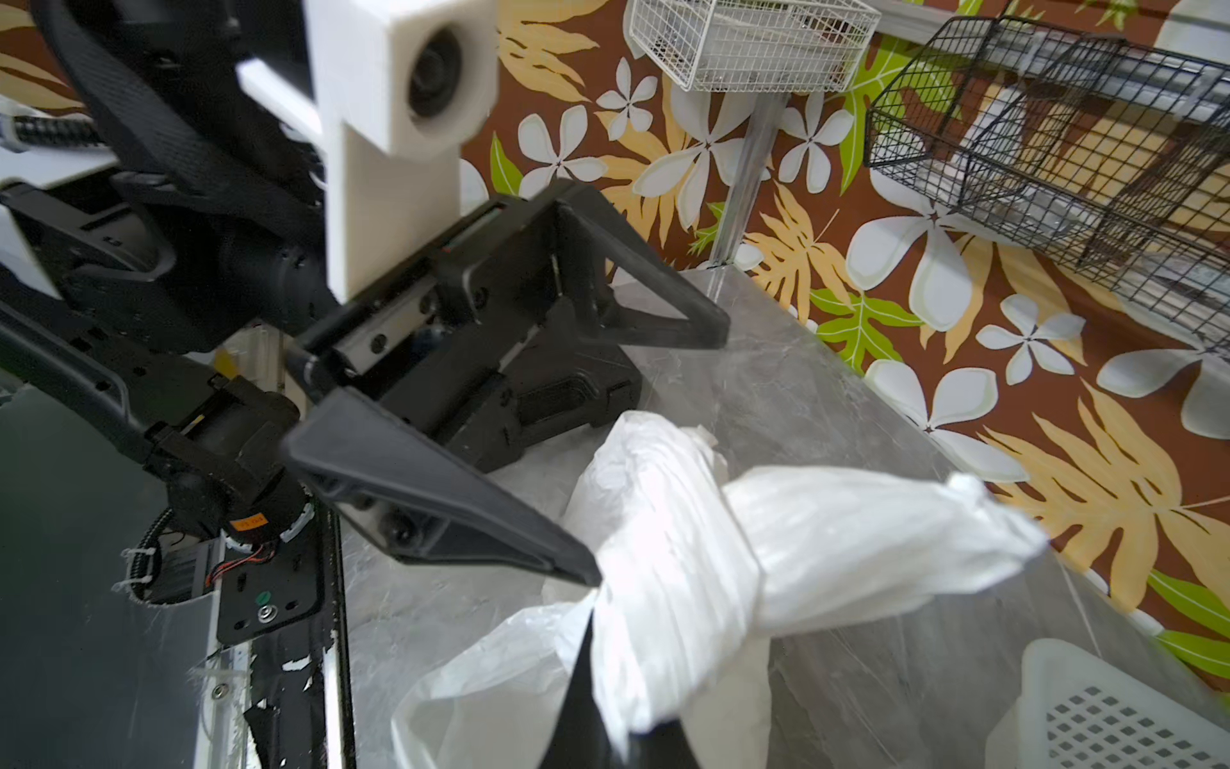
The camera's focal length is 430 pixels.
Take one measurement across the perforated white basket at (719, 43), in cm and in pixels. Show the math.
True span: about 28.5 cm
Edges: (640, 46), (867, 46)
Span in the image = 867 - 640 = 227 px
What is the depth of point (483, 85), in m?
0.106
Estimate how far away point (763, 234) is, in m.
0.819
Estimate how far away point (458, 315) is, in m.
0.147
